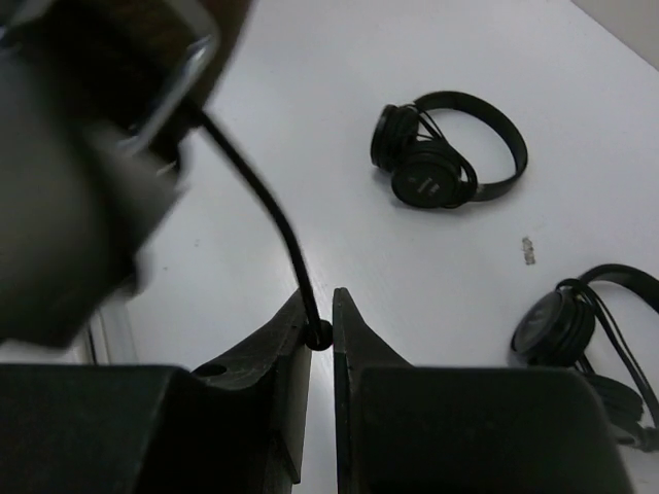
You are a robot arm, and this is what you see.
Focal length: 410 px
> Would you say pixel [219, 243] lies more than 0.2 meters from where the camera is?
yes
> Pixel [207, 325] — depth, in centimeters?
37.8 centimeters
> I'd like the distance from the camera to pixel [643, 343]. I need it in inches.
14.0 inches
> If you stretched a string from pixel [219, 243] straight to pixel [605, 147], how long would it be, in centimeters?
44.6 centimeters
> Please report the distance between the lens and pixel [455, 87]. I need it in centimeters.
51.2 centimeters
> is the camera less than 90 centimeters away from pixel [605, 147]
yes
